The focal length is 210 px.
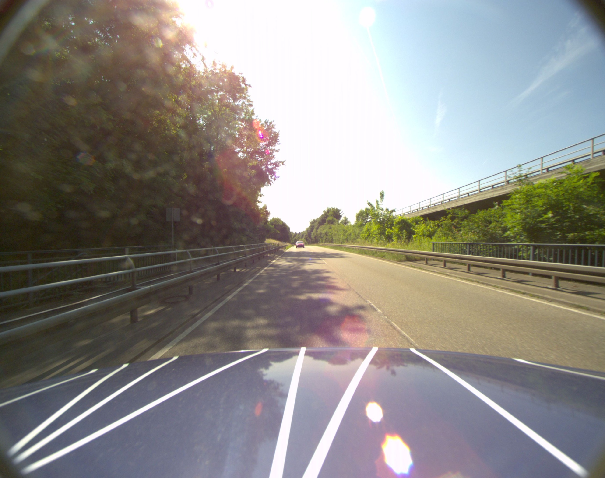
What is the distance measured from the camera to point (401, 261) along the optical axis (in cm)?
1193

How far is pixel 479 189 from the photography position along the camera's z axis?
58.7 ft

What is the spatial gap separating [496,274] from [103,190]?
585 inches

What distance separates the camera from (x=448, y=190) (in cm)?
2169

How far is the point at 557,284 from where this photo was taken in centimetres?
527

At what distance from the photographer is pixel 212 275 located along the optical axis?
257 inches

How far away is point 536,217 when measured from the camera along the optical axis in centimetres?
710

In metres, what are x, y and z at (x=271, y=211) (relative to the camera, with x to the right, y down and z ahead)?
(-7.75, -7.24, 51.42)

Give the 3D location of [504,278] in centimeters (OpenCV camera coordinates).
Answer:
(616, 113, 651)

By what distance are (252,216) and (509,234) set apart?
2016 cm

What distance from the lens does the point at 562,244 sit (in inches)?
257

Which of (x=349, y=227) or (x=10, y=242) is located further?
(x=349, y=227)

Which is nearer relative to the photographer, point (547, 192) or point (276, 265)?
point (547, 192)

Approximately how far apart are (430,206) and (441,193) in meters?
2.01

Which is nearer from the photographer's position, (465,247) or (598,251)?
(598,251)

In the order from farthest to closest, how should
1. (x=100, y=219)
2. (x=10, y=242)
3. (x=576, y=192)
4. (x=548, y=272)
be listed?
1. (x=10, y=242)
2. (x=100, y=219)
3. (x=576, y=192)
4. (x=548, y=272)

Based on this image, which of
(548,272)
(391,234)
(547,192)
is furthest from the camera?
(391,234)

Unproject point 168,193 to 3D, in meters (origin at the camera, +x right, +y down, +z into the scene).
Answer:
(-8.96, -3.14, 14.06)

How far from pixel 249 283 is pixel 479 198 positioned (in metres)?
20.0

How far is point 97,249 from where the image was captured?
11.0m

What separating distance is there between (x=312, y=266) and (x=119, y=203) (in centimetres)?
1015

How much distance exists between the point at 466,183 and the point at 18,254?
95.9 ft

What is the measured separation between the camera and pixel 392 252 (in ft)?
44.5
